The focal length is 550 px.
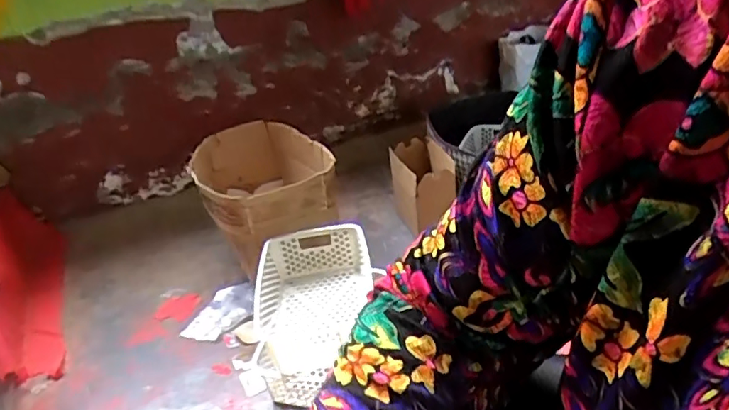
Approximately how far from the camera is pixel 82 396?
105.7 cm

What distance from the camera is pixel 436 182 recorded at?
1307 millimetres

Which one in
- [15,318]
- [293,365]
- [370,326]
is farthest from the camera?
[15,318]

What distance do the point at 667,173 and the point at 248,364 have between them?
985mm

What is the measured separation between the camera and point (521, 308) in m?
0.289

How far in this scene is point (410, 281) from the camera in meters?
0.346

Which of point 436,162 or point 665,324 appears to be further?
point 436,162

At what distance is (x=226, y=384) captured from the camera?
3.443ft

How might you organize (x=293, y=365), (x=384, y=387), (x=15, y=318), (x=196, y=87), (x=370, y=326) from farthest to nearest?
(x=196, y=87), (x=15, y=318), (x=293, y=365), (x=370, y=326), (x=384, y=387)

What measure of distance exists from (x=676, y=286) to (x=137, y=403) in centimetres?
103.0

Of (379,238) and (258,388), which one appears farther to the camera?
(379,238)

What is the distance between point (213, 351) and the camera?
3.687ft

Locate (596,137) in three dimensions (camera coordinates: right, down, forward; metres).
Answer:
(0.091, -0.026, 0.214)

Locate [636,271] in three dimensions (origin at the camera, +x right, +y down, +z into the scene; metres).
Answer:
(0.110, 0.027, 0.223)

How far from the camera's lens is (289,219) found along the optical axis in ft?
3.794

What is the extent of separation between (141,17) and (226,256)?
0.954 meters

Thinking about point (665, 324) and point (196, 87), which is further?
point (196, 87)

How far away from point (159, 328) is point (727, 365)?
3.849 feet

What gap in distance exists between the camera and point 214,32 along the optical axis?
177.2 cm

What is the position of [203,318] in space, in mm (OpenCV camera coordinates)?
(-358, 251, 1217)

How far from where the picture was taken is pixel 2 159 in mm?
1556

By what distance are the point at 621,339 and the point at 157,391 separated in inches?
39.14

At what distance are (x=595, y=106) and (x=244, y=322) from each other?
1.075 metres
